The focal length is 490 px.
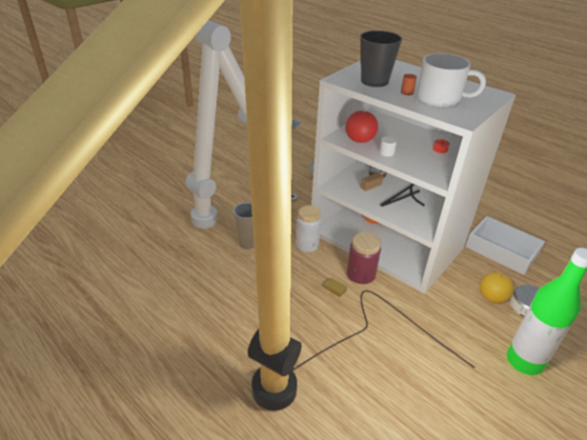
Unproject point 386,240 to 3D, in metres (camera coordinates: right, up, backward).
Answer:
(0.246, -0.054, -1.292)

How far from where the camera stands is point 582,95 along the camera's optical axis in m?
2.09

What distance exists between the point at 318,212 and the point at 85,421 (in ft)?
2.23

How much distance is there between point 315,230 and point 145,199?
0.54 meters

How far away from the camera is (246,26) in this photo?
0.48 meters

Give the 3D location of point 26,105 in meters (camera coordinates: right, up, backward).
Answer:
(-0.167, 0.072, -0.302)

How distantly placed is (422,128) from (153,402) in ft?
2.84

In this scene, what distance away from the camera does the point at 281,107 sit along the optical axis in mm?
534

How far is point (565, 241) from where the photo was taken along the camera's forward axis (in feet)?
4.37

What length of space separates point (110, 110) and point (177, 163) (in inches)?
50.99

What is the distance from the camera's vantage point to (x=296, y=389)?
0.92 metres

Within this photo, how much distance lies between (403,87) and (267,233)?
0.53 meters

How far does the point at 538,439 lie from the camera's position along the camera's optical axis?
0.89m

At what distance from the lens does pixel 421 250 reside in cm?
126.6

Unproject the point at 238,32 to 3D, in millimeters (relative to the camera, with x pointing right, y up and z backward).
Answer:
(-293, 1001, -2621)

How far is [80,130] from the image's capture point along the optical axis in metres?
0.31

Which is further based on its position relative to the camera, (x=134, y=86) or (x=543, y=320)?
(x=543, y=320)

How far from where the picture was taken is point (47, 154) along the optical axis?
29.3cm

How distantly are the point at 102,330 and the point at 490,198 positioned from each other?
1.14 metres
